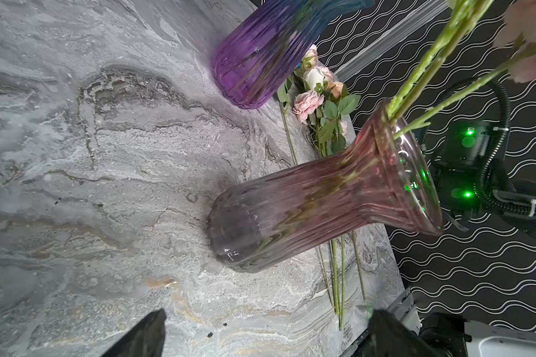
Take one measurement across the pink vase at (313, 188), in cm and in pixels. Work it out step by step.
Actual size ≈ 21.3 cm
Opposite edges: (212, 209), (426, 165)
Size in pixels = √((426 − 212)² + (209 − 165)²) = 218 px
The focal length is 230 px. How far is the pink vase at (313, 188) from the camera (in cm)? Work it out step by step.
Distance from the camera = focal length × actual size / size in pixels = 230 × 21.3 / 218 = 22.5 cm
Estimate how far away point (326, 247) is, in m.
0.440
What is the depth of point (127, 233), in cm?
21.2
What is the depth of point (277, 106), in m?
0.475
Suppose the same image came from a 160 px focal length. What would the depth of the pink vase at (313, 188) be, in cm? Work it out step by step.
Distance from the camera = focal length × actual size / size in pixels = 160 × 21.3 / 218 = 15.6 cm
